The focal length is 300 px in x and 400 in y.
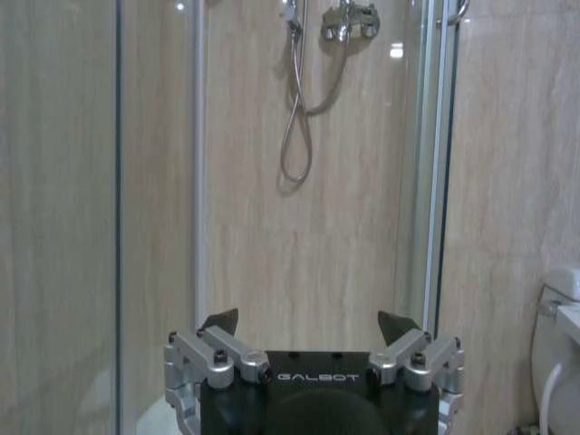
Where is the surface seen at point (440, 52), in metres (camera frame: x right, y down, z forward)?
(0.323, -0.276, 0.657)

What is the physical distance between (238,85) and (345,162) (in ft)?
1.62

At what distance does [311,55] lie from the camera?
1.14 metres

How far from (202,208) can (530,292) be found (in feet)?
4.02

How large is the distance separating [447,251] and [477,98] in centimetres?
41.1

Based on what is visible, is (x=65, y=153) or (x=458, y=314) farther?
(x=458, y=314)

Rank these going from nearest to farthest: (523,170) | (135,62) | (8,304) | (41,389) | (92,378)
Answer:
1. (8,304)
2. (41,389)
3. (92,378)
4. (135,62)
5. (523,170)

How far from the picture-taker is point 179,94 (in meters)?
1.06

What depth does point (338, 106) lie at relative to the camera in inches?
44.16

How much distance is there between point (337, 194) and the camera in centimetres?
112.7

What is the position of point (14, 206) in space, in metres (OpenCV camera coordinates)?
(-0.553, -0.017, 0.583)

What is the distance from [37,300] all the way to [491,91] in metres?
1.36

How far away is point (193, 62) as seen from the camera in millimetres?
1135

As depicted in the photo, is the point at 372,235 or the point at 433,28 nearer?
the point at 433,28

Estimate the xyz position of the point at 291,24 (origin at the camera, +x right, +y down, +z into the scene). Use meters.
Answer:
(-0.013, -0.523, 1.064)

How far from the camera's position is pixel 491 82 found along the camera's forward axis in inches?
40.01

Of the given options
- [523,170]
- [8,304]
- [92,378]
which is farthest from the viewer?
[523,170]

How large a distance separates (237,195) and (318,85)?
455mm

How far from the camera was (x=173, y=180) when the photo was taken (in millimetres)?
1056

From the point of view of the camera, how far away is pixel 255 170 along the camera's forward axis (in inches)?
47.15

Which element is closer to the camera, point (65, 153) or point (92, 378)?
point (65, 153)

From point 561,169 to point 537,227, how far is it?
159mm

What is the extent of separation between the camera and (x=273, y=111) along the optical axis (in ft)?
3.86
